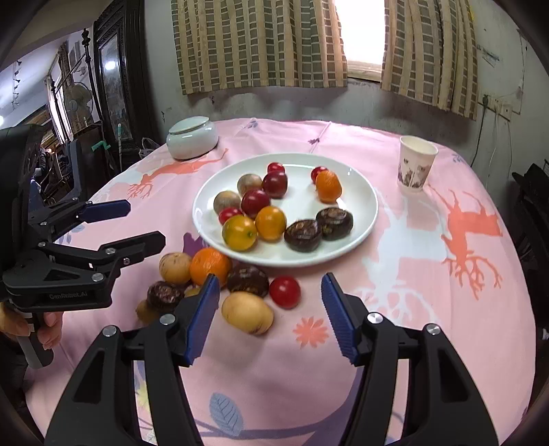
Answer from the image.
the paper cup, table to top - 7.7 cm
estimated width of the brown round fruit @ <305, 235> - 4.2 cm
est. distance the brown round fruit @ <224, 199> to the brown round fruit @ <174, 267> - 11.7 cm
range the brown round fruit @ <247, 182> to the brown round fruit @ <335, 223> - 14.6 cm
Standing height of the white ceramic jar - 7.7 cm
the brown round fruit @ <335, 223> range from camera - 23.6 cm
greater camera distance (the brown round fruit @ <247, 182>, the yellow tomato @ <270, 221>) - the brown round fruit
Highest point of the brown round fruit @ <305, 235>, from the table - 2.9 cm
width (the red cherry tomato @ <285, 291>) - 2.8 cm
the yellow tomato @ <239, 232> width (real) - 3.7 cm
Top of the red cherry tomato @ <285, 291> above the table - 2.3 cm
